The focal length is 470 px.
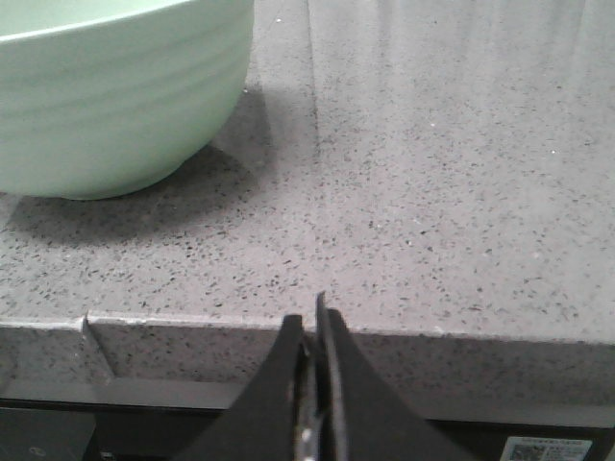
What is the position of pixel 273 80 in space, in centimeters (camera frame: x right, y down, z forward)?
(-2.5, -11.2, 38.1)

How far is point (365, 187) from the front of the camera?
0.245 meters

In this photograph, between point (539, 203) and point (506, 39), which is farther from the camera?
point (506, 39)

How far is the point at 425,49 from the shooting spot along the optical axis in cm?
41.1

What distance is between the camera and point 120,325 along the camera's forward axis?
184 millimetres

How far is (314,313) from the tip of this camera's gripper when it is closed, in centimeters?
6.1

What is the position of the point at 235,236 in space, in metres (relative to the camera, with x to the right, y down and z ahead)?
(-0.032, 0.008, 0.220)

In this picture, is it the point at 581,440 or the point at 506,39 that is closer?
the point at 581,440

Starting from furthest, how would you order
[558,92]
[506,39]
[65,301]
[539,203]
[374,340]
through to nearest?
1. [506,39]
2. [558,92]
3. [539,203]
4. [65,301]
5. [374,340]

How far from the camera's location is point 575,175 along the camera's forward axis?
239mm

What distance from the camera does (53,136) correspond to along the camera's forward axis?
18.2cm

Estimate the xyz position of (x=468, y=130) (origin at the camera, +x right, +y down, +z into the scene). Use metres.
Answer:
(0.099, -0.054, 0.286)

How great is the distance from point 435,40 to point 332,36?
0.323 ft

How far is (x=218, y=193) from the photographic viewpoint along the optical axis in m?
0.251

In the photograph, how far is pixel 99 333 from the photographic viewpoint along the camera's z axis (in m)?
0.189

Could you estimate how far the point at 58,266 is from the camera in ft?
0.698

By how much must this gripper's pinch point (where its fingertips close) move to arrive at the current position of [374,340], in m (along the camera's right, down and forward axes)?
(0.022, 0.012, 0.056)

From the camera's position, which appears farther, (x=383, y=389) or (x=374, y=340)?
(x=374, y=340)

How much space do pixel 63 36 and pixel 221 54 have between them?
0.222 feet

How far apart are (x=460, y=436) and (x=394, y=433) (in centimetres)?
14.2

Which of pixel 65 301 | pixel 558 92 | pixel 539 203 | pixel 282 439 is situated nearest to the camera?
pixel 282 439

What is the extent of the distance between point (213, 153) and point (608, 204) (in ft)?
0.686

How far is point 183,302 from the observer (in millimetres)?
189

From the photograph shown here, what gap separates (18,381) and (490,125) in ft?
0.923

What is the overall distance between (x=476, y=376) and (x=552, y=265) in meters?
0.055

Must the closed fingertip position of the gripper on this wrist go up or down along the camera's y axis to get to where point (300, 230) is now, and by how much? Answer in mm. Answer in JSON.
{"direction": "up", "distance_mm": 27}

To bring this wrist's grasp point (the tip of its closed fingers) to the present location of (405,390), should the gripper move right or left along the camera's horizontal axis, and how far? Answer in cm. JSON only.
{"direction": "right", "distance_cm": 3.6}
